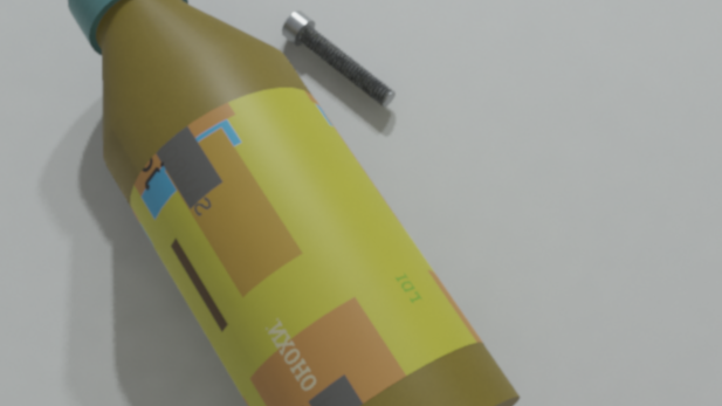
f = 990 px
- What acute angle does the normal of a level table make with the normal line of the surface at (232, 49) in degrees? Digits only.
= 27
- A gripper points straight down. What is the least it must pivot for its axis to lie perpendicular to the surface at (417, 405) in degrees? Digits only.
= 5
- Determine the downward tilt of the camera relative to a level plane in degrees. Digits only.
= 68
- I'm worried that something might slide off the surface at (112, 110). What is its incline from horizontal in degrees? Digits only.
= 53
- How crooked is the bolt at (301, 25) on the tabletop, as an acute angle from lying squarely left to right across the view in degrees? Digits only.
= 42
